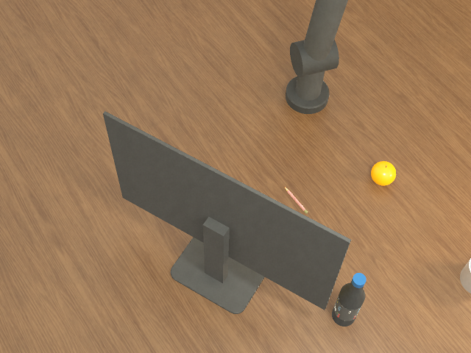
> What distance is the bottle at 349,301 from the camera at? Use centimetres. A rough figure will do.
160 centimeters
> Between pixel 284,25 and pixel 388,314, which is nearer the lens?
pixel 388,314
> What's the straight distance from the monitor at 225,223 over to the bottle at 349,301? Use centimetres. A rough figure will do.
35 centimeters
> I need to know if the monitor at 225,223 is closer than 90 centimeters to the camera.
no
> Work out how far pixel 243,262 is from the camera's viewpoint. Use centimetres. A rough figure will do.
166 centimeters
> What's the range from the camera to pixel 135,201? Use centimetres. A rough figure will do.
174 centimeters
> Report the depth value at pixel 413,76. Use centimetres. A rough figure will do.
216 centimeters
